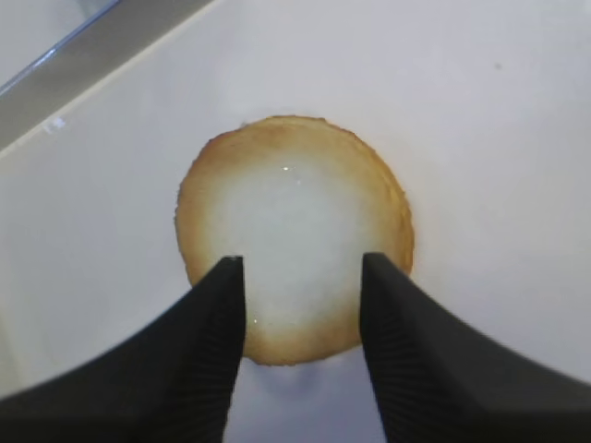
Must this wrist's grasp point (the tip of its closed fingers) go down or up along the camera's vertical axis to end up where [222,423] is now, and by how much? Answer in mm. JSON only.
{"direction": "down", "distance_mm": 20}

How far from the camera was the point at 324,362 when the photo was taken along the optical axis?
182 millimetres

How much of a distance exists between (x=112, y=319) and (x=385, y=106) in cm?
16.0

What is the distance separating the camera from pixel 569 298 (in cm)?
15.3

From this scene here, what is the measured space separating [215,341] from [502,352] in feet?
0.170

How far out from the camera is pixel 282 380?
189 mm

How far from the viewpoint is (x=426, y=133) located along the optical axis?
0.167m

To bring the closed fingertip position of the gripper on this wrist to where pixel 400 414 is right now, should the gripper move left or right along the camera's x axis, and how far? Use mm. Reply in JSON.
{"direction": "right", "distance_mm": 18}

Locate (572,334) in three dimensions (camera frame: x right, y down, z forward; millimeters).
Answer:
(92, 45, 153)

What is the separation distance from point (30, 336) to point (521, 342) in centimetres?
22.9

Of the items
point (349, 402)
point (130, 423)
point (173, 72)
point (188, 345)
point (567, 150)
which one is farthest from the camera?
point (173, 72)

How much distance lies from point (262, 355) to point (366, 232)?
0.205 feet

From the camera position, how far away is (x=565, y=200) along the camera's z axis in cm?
15.3

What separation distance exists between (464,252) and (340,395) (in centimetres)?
7.5

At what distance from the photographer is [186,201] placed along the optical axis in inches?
7.30

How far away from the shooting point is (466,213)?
0.537ft

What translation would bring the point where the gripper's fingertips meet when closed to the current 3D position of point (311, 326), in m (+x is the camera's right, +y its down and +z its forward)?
(0.005, 0.018, 0.046)

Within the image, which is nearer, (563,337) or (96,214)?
(563,337)

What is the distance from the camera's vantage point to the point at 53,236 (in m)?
0.230

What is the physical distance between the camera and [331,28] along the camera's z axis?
17.9 centimetres

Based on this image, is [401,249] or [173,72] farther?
[173,72]

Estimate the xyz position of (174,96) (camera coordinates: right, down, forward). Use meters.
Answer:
(-0.055, -0.047, 0.205)

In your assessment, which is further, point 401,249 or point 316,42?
point 316,42

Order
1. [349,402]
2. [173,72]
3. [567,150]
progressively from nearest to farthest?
[567,150]
[349,402]
[173,72]

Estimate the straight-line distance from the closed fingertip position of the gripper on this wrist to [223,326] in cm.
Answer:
3.0

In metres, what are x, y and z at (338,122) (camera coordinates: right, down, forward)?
(0.017, -0.031, 0.178)

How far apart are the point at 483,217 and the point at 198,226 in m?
0.109
